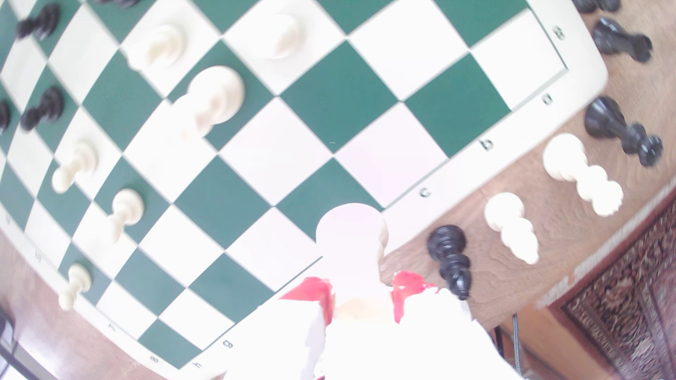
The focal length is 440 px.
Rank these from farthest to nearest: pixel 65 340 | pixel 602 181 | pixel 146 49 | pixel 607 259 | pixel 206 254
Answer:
pixel 607 259, pixel 65 340, pixel 206 254, pixel 602 181, pixel 146 49

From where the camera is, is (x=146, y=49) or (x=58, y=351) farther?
(x=58, y=351)

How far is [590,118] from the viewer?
0.592 ft

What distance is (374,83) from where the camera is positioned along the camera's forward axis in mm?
174

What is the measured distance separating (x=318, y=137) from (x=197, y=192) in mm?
63

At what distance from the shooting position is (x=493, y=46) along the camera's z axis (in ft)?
0.55

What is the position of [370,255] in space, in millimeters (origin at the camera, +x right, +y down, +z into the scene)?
(4, 16, 121)

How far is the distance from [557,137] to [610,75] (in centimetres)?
4.7

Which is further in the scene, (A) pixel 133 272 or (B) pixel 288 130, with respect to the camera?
(A) pixel 133 272

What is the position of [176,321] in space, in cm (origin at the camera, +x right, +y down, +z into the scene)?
(-10.5, 7.3, 22.9)

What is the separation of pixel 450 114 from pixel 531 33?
0.06 m

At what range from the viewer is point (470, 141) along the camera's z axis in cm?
18.7

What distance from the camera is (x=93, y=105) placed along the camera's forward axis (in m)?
0.17

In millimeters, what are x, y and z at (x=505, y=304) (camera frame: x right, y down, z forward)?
(88, 62, 235)

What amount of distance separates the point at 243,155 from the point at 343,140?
1.75 inches

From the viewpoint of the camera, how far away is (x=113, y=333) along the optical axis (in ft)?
0.77

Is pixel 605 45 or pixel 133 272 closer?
pixel 605 45

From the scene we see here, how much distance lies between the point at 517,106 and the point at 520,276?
3.88 inches

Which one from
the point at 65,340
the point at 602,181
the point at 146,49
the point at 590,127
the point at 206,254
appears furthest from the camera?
the point at 65,340

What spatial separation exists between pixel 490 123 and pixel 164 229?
16.5 cm

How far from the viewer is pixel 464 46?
16.8 cm

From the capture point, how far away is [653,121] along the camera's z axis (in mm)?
185

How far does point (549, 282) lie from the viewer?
230 millimetres
